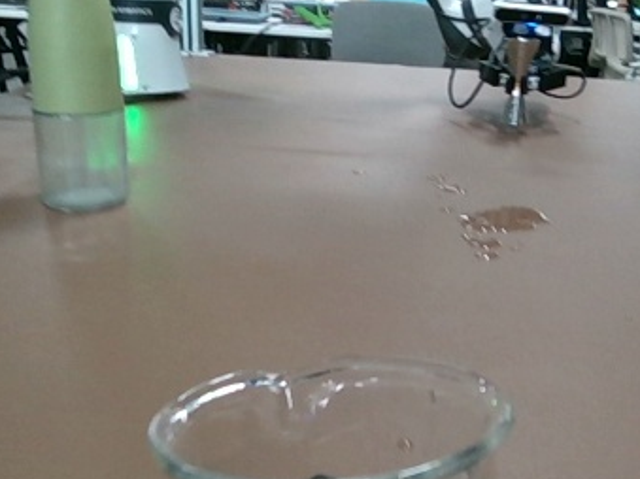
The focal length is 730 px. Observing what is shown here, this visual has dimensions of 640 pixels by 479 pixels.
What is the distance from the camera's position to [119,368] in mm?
410

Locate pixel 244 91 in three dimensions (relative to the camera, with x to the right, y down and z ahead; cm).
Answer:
(-12.9, -25.9, 129.8)

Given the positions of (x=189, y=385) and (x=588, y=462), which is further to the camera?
(x=189, y=385)

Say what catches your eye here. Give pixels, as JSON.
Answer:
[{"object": "glass cup", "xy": [331, 468]}]

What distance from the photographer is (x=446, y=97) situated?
1289 millimetres

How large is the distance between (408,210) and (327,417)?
0.51 metres

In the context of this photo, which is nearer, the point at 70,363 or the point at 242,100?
the point at 70,363

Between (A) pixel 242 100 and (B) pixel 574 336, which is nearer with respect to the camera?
(B) pixel 574 336

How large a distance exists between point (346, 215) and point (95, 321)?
0.26 metres

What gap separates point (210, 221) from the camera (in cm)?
64.2

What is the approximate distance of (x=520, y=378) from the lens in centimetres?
39.6

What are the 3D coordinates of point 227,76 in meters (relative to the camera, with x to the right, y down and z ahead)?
(-0.180, -0.324, 1.473)

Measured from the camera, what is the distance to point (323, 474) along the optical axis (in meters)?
0.15

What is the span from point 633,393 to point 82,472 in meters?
0.28

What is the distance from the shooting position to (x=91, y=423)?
363 mm

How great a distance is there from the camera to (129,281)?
1.705 ft

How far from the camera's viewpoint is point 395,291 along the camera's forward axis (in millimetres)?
507

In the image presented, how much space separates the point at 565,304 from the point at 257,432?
1.207 feet
